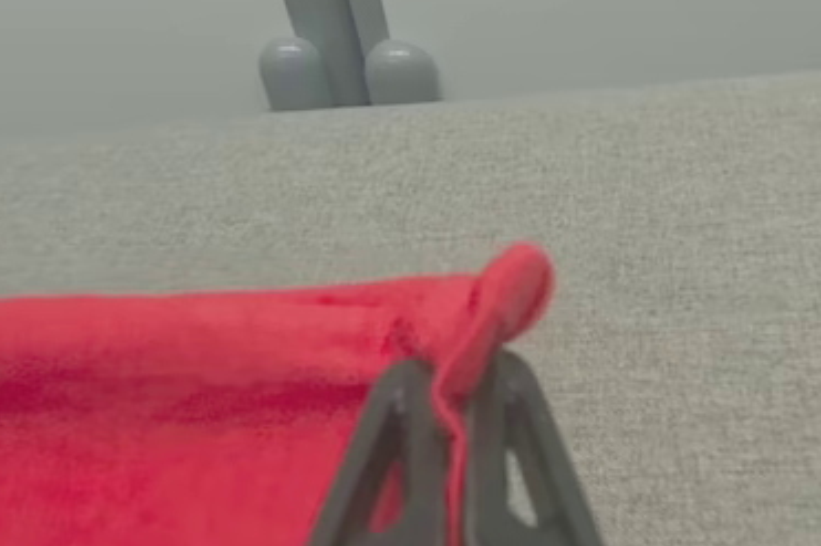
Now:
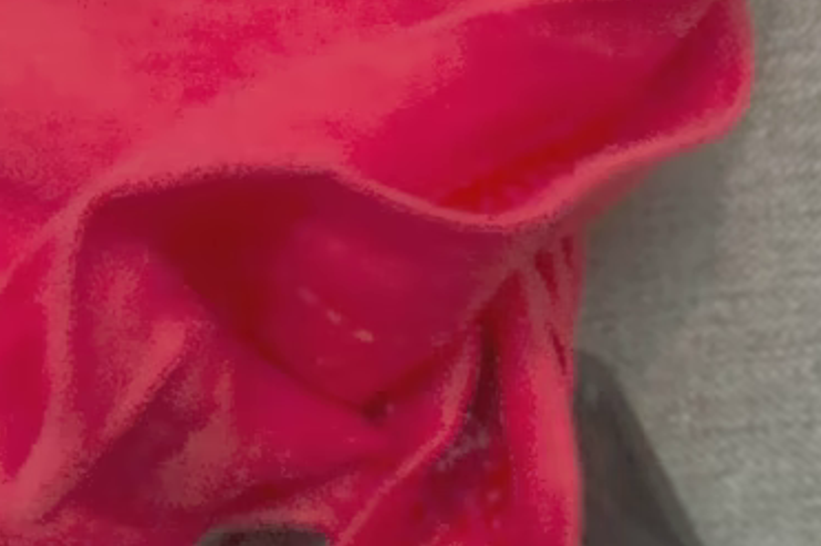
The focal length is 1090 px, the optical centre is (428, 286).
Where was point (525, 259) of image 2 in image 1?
moved
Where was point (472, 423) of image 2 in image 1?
moved
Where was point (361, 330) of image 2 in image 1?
moved
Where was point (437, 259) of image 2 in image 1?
moved
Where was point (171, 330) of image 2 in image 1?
moved
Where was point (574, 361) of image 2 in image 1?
moved
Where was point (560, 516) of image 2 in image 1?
moved
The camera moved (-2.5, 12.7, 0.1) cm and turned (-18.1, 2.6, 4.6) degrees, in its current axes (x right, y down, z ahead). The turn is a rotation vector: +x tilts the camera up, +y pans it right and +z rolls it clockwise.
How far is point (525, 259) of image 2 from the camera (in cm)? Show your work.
Same point in image 1: it moved, so can't triangulate
Depth ≈ 8.6 cm
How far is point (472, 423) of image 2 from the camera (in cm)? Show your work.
Same point in image 1: it moved, so can't triangulate
Depth ≈ 8.9 cm
